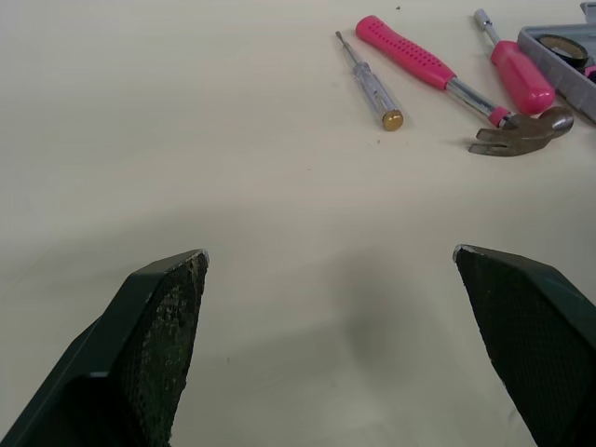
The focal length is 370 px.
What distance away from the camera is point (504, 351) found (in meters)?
0.08

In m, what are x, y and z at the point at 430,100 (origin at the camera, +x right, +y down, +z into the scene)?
(0.086, -0.083, 0.237)

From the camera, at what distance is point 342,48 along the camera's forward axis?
264mm

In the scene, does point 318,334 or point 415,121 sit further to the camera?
point 415,121

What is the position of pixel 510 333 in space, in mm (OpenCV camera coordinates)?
(45, 23, 77)

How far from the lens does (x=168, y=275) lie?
0.245 feet

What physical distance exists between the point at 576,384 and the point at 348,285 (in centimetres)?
9.3

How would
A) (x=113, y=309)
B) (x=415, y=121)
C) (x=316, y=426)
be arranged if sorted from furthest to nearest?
1. (x=415, y=121)
2. (x=316, y=426)
3. (x=113, y=309)

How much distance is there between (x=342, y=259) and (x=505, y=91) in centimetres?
19.3

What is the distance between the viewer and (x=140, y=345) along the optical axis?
61 mm

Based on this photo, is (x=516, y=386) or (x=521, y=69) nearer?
(x=516, y=386)

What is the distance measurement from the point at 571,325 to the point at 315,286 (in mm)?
95

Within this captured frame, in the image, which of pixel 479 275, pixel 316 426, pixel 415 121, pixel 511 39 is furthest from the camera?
pixel 511 39

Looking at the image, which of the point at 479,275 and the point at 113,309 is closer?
the point at 113,309

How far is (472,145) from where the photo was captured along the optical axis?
210 millimetres

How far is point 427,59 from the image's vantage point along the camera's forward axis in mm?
251

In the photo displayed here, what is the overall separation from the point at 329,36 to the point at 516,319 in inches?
10.17

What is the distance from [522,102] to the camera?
0.783ft

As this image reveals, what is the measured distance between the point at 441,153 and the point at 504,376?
0.15 meters

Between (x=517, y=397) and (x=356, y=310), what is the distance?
0.07 meters

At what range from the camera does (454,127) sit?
0.22 meters

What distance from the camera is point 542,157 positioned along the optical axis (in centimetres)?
21.6

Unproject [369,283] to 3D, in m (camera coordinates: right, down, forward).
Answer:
(0.028, 0.023, 0.149)
